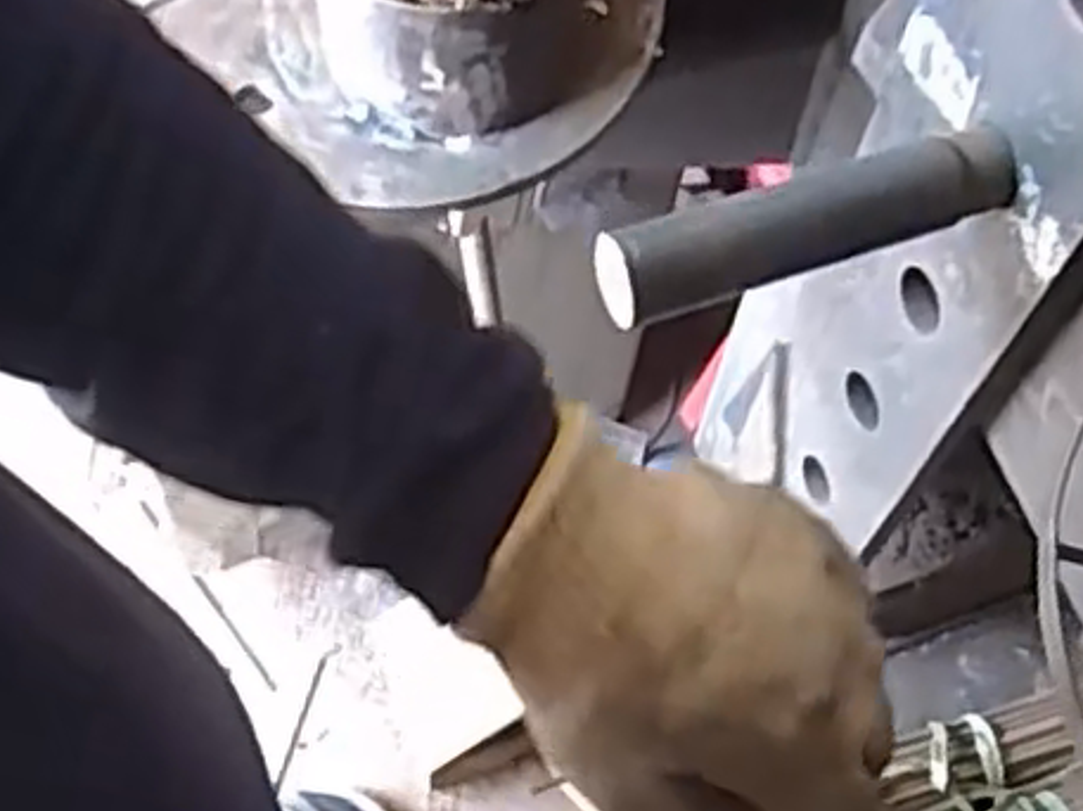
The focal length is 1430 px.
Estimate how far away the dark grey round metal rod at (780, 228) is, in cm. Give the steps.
Opposite edges: (598, 290), (1014, 156)
Real size ≈ 16.1 cm
Size in the image = √((1014 - 598)² + (290 - 156)²) = 437 px
Depth = focal length · real size / size in the image = 1430 · 16.1 / 437 = 52.7 cm
